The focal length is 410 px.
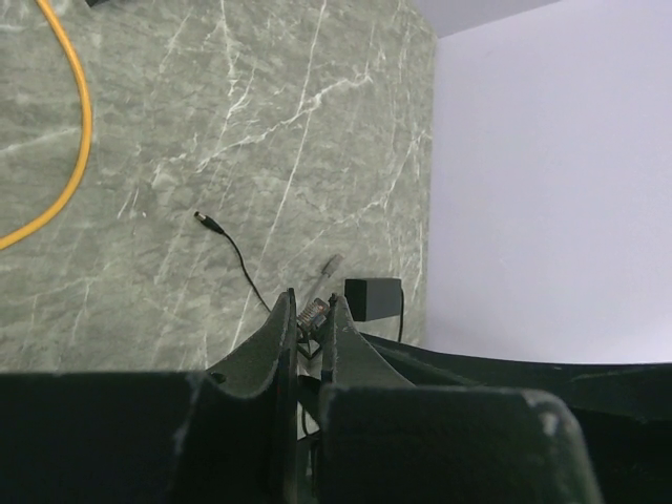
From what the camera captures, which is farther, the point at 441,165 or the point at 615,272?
the point at 441,165

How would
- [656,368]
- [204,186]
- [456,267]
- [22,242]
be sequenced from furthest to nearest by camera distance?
[456,267], [204,186], [22,242], [656,368]

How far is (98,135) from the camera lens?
0.31m

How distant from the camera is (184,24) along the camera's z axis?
1.211ft

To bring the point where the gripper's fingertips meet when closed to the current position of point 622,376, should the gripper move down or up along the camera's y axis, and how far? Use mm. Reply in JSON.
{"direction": "down", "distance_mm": 21}

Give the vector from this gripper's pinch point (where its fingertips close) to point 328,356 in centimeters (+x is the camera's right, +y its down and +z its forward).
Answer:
(0.4, 0.4, -6.0)

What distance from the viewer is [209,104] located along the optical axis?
1.289 ft

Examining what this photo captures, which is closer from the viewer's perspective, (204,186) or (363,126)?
(204,186)

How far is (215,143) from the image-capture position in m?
0.40

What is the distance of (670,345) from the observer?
60.5 centimetres

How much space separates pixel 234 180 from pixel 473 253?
0.53 meters

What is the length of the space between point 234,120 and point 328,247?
0.674 ft

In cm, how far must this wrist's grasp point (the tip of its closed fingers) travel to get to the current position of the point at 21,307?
24.1

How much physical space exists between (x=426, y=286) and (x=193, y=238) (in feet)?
1.77

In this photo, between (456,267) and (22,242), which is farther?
(456,267)

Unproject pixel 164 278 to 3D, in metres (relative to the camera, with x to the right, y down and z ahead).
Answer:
(-0.149, 0.021, 0.359)

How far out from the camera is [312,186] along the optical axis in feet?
1.71

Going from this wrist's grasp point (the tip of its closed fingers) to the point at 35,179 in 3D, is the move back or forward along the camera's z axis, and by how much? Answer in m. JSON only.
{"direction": "forward", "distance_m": 0.130}

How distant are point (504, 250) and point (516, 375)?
2.172 feet

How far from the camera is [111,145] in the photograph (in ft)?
1.05

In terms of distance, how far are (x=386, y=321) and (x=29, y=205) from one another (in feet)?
1.72

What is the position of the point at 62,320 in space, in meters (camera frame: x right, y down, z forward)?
(-0.197, 0.048, 0.295)

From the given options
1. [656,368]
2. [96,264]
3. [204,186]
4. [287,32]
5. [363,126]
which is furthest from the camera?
[363,126]

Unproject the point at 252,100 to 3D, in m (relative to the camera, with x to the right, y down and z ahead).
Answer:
(-0.088, -0.165, 0.437)

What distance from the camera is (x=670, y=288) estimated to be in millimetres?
609

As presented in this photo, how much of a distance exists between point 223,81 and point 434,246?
0.55m

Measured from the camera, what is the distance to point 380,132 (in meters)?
0.66
